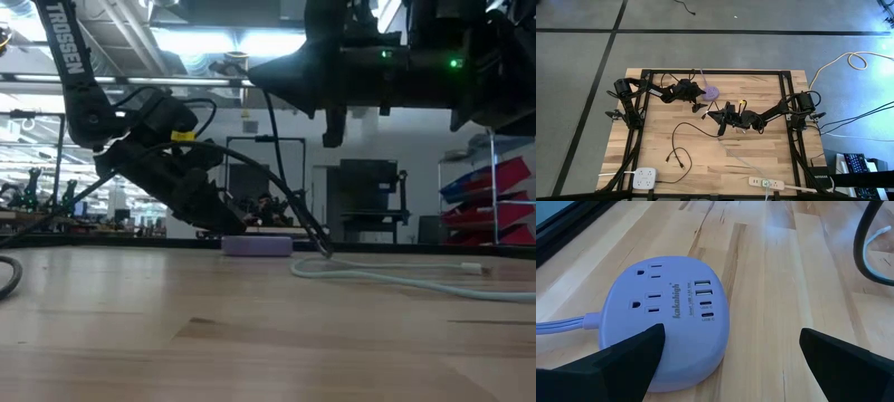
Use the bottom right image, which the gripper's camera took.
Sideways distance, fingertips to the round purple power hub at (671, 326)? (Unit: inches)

1.5 inches left.

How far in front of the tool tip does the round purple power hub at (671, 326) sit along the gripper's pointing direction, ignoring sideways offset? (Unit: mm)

7 millimetres.

